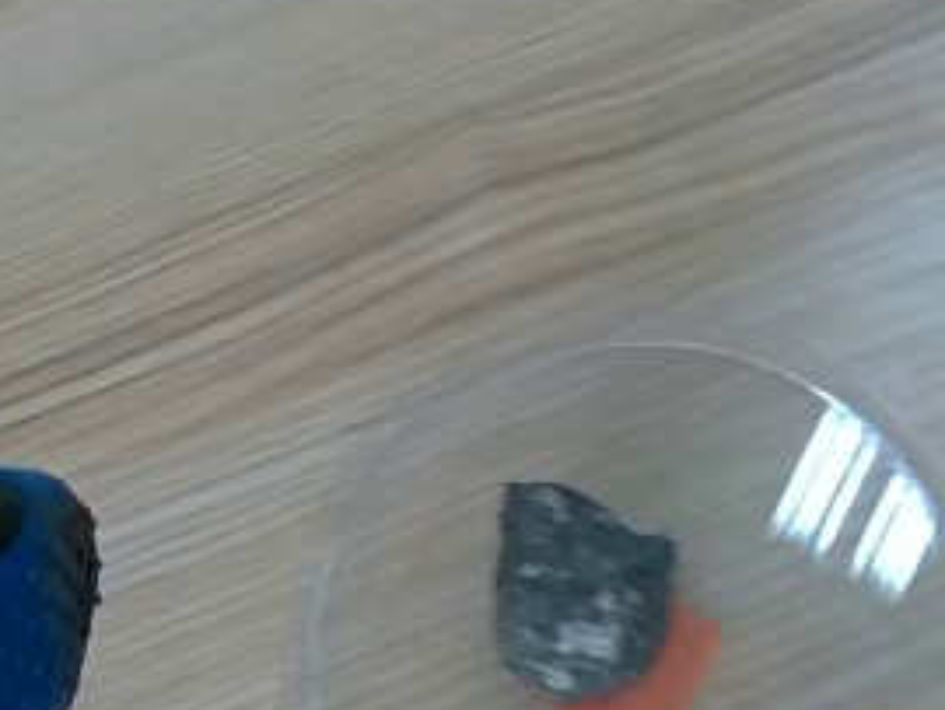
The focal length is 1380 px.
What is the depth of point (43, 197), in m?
0.232
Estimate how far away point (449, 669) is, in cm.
19.6
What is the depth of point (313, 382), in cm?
21.3
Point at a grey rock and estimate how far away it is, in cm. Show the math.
Position in the image: (586, 578)
Edges: (576, 699), (591, 496)
Apparent size = sqrt((591 - 576)^2 + (699 - 496)^2) = 204 px
Actual size ≈ 2.6 cm
Distance = focal length * actual size / apparent size = 1380 * 2.6 / 204 = 17.6 cm
